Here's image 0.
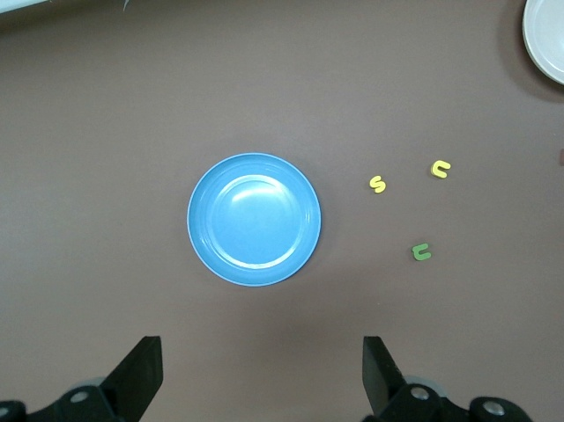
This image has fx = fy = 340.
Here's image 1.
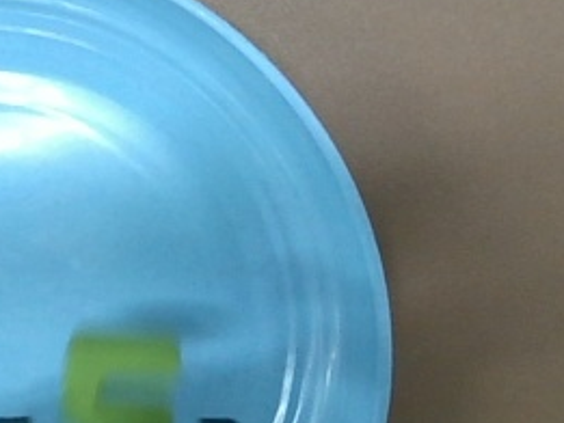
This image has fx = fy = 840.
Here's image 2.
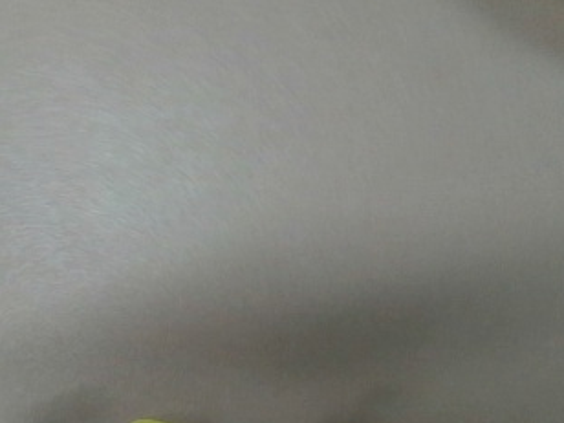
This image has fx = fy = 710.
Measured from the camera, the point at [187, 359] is 0.216 m away.
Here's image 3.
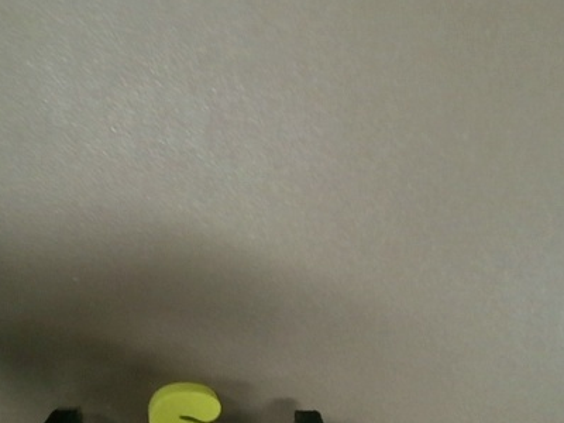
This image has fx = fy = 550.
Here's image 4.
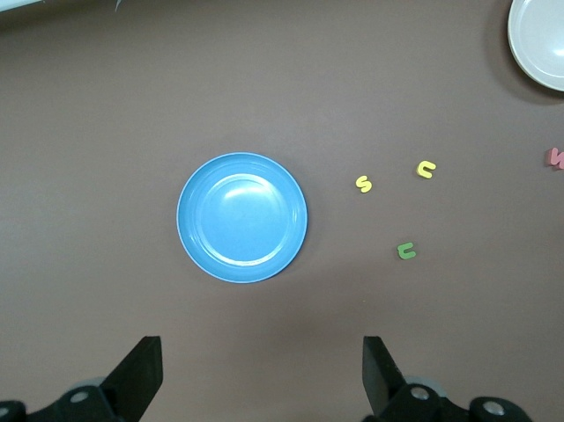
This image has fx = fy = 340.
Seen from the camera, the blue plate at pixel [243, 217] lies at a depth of 0.532 m.
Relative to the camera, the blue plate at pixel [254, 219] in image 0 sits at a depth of 0.522 m.
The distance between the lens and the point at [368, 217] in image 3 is 0.169 m.
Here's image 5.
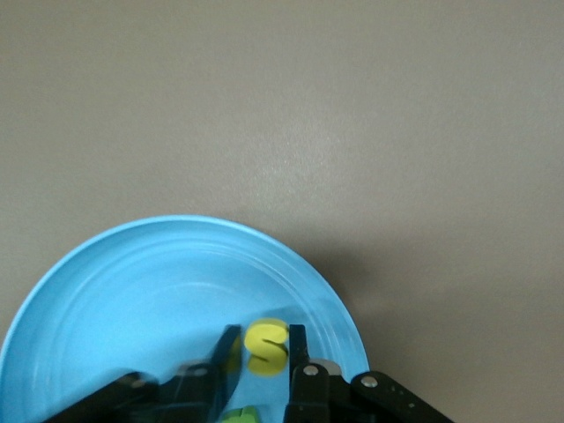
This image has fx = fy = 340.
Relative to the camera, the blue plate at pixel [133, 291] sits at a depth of 0.197 m.
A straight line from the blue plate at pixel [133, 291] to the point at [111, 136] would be 0.093 m long.
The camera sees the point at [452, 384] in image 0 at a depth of 0.523 m.
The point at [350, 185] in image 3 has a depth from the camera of 0.168 m.
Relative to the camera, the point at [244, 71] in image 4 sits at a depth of 0.528 m.
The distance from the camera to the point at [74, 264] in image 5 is 0.184 m.
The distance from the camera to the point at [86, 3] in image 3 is 0.146 m.
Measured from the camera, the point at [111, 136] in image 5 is 0.204 m away.
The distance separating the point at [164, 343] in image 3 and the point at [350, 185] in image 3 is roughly 0.072 m.
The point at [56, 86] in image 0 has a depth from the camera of 0.534 m.
